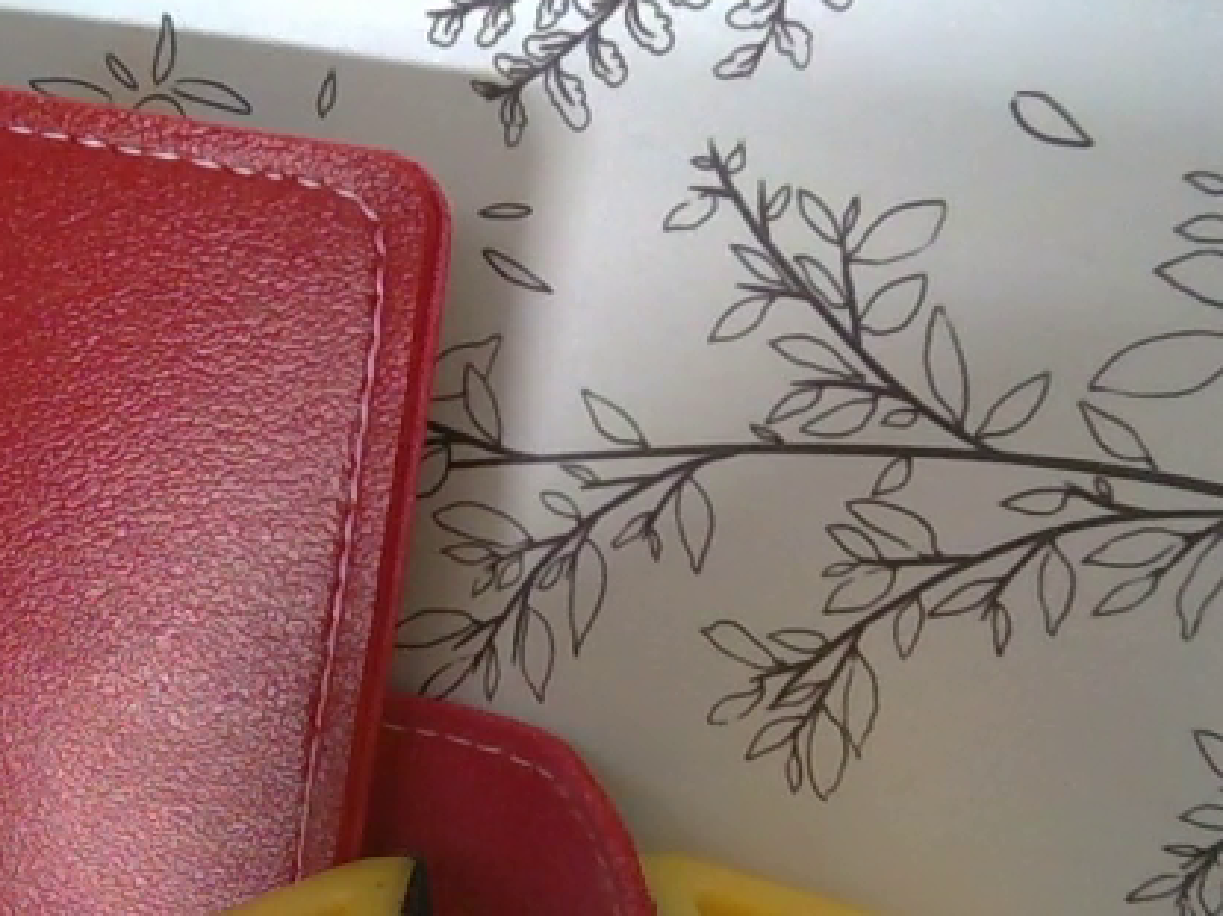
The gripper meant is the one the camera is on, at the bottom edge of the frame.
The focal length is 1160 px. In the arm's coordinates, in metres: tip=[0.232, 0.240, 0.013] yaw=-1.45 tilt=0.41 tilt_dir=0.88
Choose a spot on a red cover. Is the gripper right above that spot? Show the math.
Red cover: pixel (75, 446)
Where the gripper would land: (521, 905)
Gap right in the image ≈ -0.031 m
Gap up in the image ≈ 0.039 m
Image right, in the arm's axes = (cos(yaw), sin(yaw)) = (cos(-1.45), sin(-1.45)) = (0.121, -0.993)
Image up, in the arm's axes = (-sin(yaw), cos(yaw)) = (0.993, 0.121)
Move = gap right × image right + gap up × image up = -0.031 × (0.121, -0.993) + 0.039 × (0.993, 0.121) = (0.035, 0.036) m
Target = tip + move = (0.232, 0.240) + (0.035, 0.036) = (0.267, 0.276) m
Length of the move = √(0.035² + 0.036²) = 0.050 m
Lined up (within 0.02 m)? 0.050 ≥ 0.02, so no
